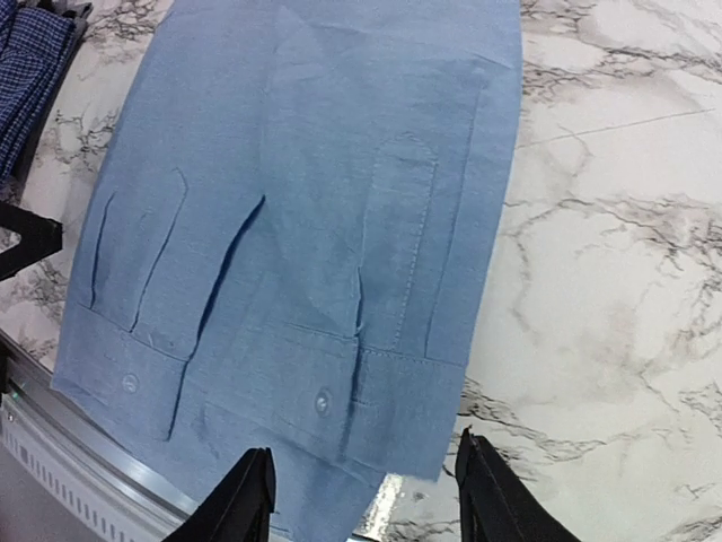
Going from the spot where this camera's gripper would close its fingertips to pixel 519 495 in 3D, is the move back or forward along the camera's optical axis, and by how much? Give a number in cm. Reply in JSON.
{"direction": "back", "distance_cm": 2.7}

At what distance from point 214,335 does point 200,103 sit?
14.8 cm

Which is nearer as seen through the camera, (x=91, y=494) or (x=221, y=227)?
(x=221, y=227)

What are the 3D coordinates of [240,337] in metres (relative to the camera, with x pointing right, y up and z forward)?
(-0.059, -0.037, 0.200)

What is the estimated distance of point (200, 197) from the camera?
21.5 cm

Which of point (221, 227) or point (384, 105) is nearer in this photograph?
point (384, 105)

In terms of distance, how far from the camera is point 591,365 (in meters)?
0.165

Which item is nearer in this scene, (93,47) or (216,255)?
(216,255)

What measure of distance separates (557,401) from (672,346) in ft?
0.238

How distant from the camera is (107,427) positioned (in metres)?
0.226

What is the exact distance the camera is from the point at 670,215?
0.524ft

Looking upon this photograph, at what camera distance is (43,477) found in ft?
0.817

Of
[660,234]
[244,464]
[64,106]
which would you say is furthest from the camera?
[64,106]

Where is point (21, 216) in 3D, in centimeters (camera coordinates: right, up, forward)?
(-14.9, 2.3, 13.1)

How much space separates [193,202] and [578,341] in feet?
0.735

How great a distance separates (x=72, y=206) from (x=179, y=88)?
0.133 meters

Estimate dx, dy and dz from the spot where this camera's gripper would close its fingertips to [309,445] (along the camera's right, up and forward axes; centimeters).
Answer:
(-2.3, -3.9, 9.1)

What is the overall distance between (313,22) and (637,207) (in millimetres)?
218

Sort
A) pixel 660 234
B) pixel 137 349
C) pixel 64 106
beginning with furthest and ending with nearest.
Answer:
pixel 64 106
pixel 137 349
pixel 660 234

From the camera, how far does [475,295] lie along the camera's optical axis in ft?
0.566

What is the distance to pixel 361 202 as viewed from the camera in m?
0.184

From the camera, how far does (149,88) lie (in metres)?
0.239

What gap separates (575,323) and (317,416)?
0.136 meters

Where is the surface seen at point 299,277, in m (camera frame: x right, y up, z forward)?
(-0.026, -0.004, 0.192)

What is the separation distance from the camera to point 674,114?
16.2 centimetres

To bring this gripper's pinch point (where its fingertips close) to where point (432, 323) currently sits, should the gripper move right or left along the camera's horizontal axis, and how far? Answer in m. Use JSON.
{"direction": "right", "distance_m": 0.036}

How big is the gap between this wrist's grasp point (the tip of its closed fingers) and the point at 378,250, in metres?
0.106
